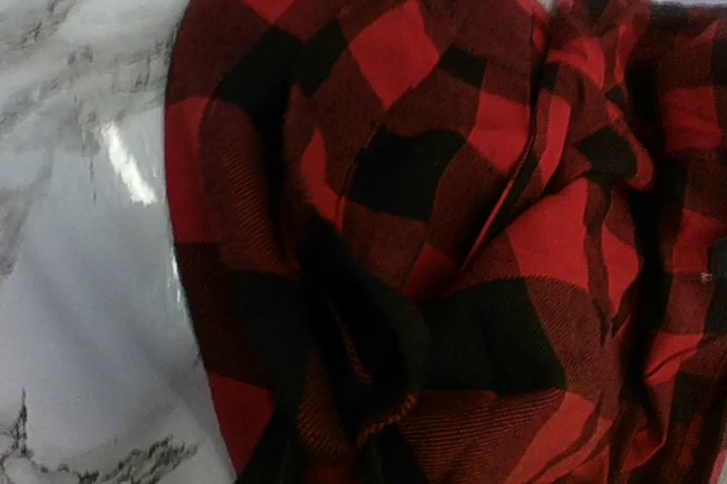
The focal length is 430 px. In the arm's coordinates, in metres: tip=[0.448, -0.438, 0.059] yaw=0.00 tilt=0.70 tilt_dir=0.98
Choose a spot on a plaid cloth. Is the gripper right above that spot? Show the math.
Plaid cloth: pixel (449, 192)
Spot straight below the gripper: (332, 410)
Gap right in the image ≈ 0.049 m
Gap up in the image ≈ 0.056 m
Image right, in the arm's axes = (cos(yaw), sin(yaw)) = (cos(0.00), sin(0.00)) = (1.000, 0.000)
Image up, in the arm's axes = (-sin(yaw), cos(yaw)) = (0.000, 1.000)
Move = gap right × image right + gap up × image up = 0.049 × (1.000, 0.000) + 0.056 × (0.000, 1.000) = (0.049, 0.056) m
Target = tip + move = (0.448, -0.438) + (0.049, 0.056) = (0.497, -0.382) m
Distance to move = √(0.049² + 0.056²) = 0.074 m
Lined up (within 0.02 m)? 0.074 ≥ 0.02, so no
